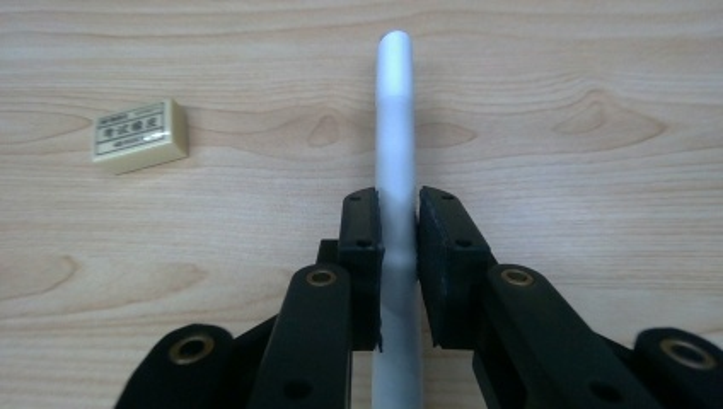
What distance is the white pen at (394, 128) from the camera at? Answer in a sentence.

It's 10.6 centimeters away.

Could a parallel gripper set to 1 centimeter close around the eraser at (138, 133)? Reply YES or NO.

NO

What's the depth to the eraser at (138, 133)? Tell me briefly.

About 14.1 centimeters.

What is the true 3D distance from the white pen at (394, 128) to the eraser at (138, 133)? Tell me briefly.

Somewhere around 10.1 centimeters.

